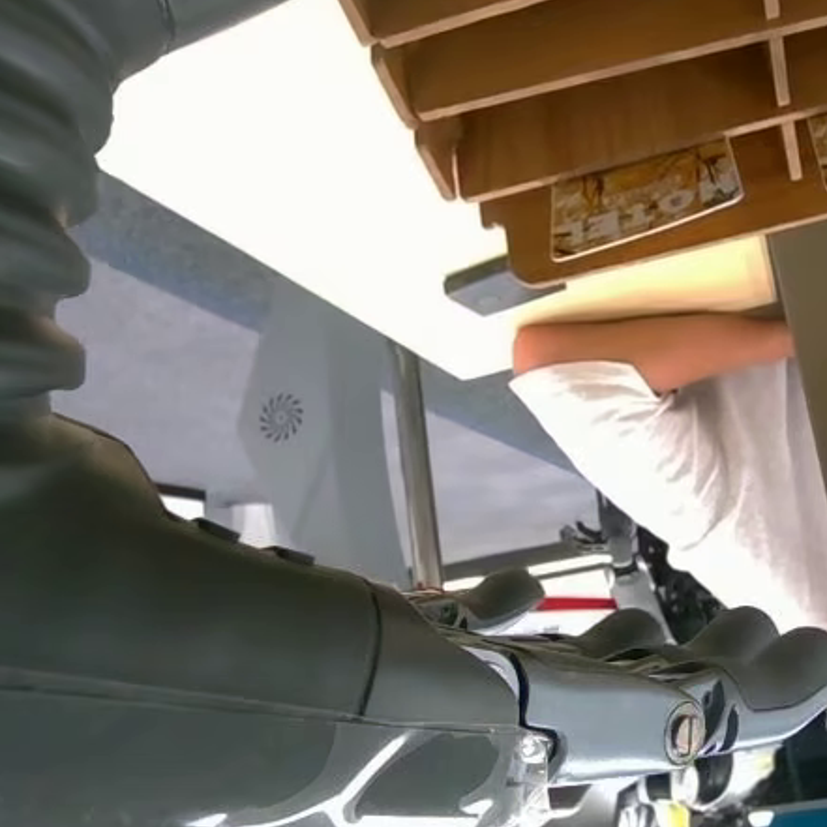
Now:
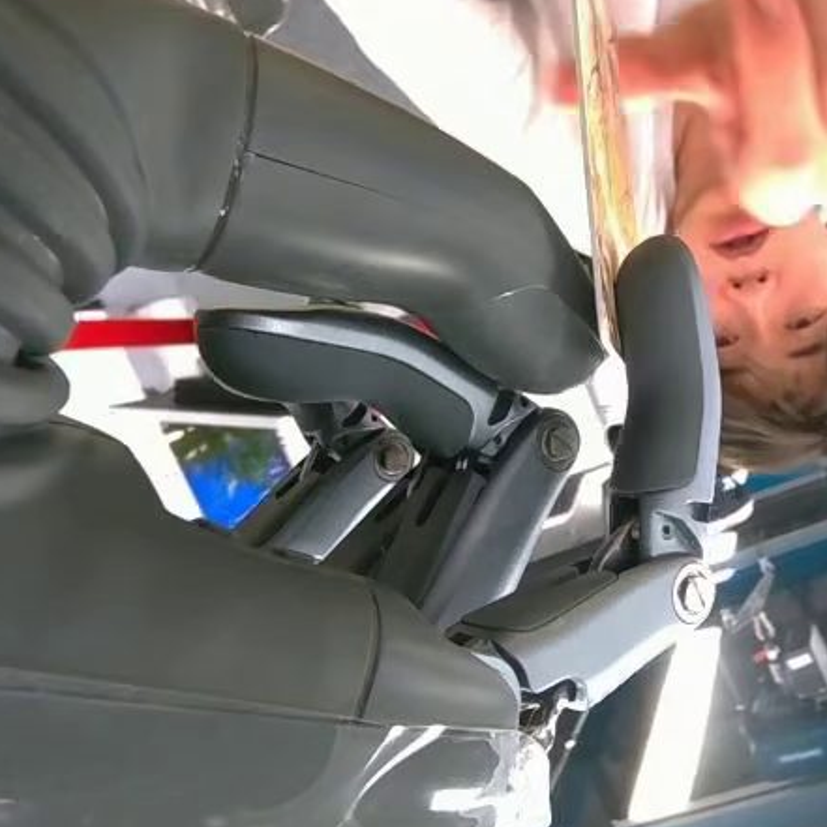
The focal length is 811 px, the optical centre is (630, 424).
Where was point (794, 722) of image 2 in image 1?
out of view
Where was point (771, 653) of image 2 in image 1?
out of view
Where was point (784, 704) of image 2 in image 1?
out of view
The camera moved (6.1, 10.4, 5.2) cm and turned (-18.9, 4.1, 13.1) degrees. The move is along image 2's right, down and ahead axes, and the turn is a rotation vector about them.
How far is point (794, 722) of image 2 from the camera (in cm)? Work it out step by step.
Match in image 1: out of view, so can't triangulate
Depth ≈ 218.1 cm
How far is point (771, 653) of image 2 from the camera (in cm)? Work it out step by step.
Match in image 1: out of view, so can't triangulate
Depth ≈ 224.6 cm
